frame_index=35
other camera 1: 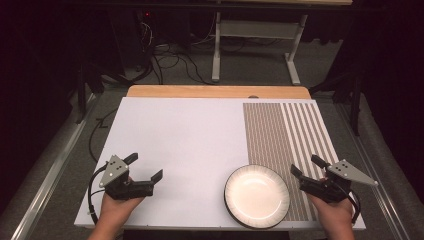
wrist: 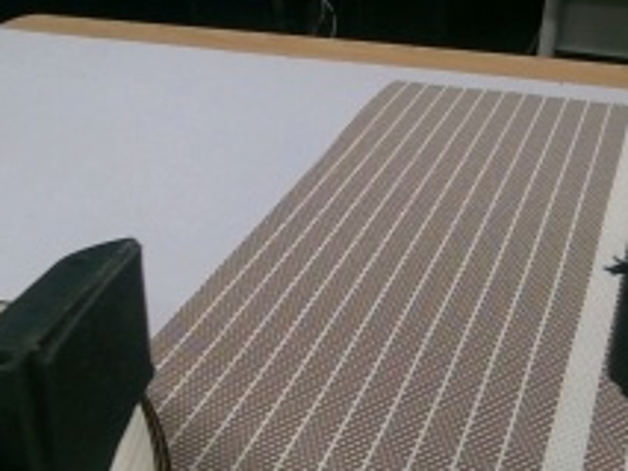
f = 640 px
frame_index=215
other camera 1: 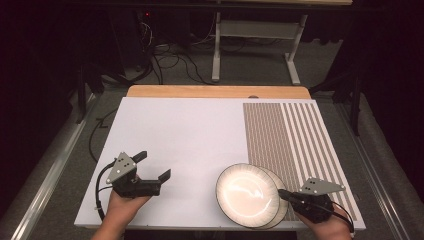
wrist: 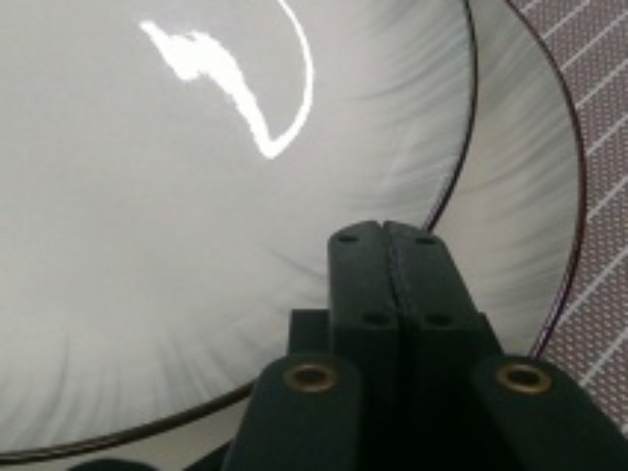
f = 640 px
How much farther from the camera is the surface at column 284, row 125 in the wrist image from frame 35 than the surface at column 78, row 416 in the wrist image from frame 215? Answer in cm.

27.0 cm

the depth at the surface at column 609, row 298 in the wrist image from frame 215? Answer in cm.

15.2 cm

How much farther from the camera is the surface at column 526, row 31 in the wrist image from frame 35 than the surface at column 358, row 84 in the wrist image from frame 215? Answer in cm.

147.2 cm

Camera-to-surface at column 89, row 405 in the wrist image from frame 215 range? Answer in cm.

13.2 cm

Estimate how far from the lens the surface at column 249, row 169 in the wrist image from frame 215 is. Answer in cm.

17.4 cm

